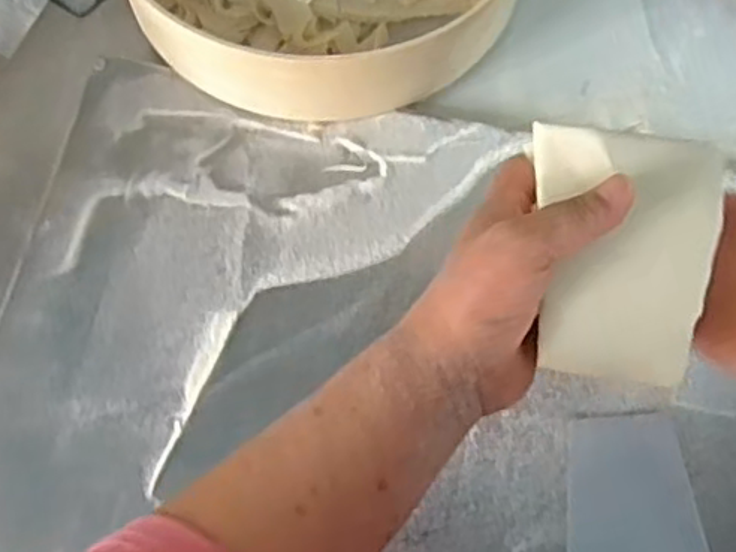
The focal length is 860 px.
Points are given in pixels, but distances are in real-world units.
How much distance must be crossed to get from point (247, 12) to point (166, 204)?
0.456 ft

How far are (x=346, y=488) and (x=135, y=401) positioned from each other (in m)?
0.236

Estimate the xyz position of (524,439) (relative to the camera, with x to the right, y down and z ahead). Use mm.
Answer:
(94, 94, 522)

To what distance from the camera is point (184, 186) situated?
56.9cm

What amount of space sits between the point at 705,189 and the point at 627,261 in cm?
5.0

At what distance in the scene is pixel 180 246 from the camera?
0.558 m

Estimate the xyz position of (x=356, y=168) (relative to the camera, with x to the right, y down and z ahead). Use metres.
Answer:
(-0.006, -0.073, 0.568)

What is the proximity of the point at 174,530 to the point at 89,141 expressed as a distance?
33.4 cm

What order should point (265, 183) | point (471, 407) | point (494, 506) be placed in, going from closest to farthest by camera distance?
point (471, 407) → point (494, 506) → point (265, 183)

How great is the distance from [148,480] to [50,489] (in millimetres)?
56

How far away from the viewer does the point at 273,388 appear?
53.8cm

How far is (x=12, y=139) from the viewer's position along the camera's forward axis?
1.940 feet

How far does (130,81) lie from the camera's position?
1.922 feet

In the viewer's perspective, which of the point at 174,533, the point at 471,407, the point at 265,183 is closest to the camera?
the point at 174,533

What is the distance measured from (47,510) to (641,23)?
0.505 meters

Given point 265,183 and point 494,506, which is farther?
point 265,183

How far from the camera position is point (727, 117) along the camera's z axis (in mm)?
583

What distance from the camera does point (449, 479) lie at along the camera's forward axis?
1.702ft

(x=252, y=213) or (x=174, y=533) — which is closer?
(x=174, y=533)

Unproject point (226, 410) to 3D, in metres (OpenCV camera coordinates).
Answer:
(-0.083, 0.078, 0.535)

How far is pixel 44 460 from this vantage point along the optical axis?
527mm

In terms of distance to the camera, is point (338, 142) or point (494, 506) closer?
point (494, 506)

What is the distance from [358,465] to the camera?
340 millimetres
